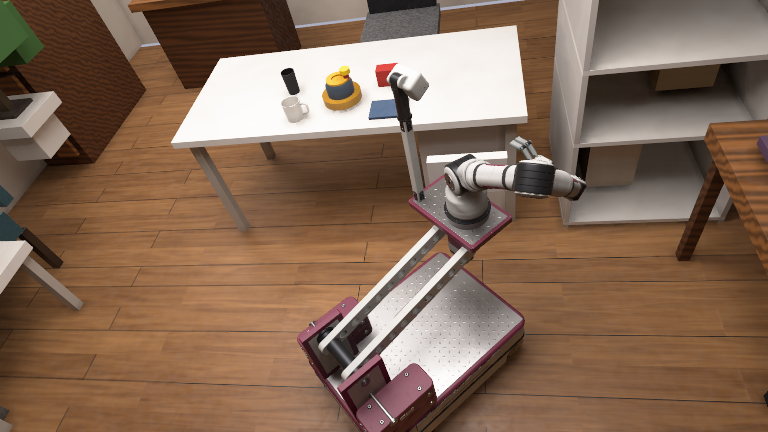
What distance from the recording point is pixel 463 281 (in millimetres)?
2242

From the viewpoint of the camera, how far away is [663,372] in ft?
6.756

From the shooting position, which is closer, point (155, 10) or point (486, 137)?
point (486, 137)

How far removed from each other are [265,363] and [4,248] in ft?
4.693

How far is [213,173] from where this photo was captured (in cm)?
268.7

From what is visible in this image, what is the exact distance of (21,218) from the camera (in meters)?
3.533

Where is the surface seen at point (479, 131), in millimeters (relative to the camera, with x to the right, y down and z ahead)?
(445, -394, 2342)

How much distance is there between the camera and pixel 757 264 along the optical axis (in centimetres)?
229.9

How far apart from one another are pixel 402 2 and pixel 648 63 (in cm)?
190.9

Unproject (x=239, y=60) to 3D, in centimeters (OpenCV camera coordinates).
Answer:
(-83.8, -90.2, 291.3)

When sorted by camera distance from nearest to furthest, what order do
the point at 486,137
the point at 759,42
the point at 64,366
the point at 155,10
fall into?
the point at 759,42
the point at 486,137
the point at 64,366
the point at 155,10

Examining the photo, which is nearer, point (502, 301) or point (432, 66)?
point (502, 301)

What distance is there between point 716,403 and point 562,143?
1.304 meters

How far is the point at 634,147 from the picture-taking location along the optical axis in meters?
2.476

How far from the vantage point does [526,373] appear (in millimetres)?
2159

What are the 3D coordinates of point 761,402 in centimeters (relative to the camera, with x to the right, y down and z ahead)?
(144.4, 71.3, 192.1)

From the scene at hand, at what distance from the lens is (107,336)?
8.867ft

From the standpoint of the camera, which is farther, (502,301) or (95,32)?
(95,32)

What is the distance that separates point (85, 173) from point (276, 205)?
1.694 meters

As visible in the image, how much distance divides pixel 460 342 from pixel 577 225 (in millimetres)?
1019

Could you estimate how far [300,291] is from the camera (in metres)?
2.668

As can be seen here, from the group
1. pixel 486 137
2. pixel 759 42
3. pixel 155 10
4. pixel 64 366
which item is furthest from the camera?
pixel 155 10

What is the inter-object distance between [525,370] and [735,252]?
1167 millimetres
